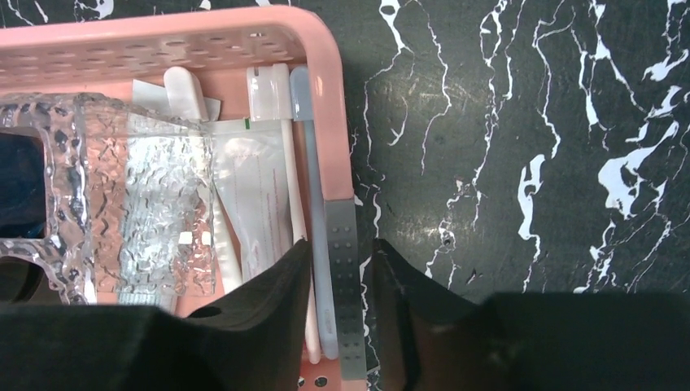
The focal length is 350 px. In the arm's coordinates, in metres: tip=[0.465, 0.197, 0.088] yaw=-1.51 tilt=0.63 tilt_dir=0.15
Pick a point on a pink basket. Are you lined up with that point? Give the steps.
Pink basket: at (85, 57)
Where the gripper would land if lowered vertically: (327, 240)
Gap right in the image: about -0.096 m
Gap up in the image: about 0.074 m
Image right, in the arm's axes = (cos(yaw), sin(yaw)) = (cos(-1.51), sin(-1.51)) = (0.061, -0.998)
Image up, in the arm's axes = (-sin(yaw), cos(yaw)) = (0.998, 0.061)
Move = gap right * image right + gap up * image up = -0.096 * (0.061, -0.998) + 0.074 * (0.998, 0.061) = (0.068, 0.100) m
Goal = tip + move = (0.465, 0.197) + (0.068, 0.100) = (0.533, 0.297) m
Length of the move = sqrt(0.068^2 + 0.100^2) = 0.121 m
Lined up (within 0.02 m)? 0.121 >= 0.02, so no
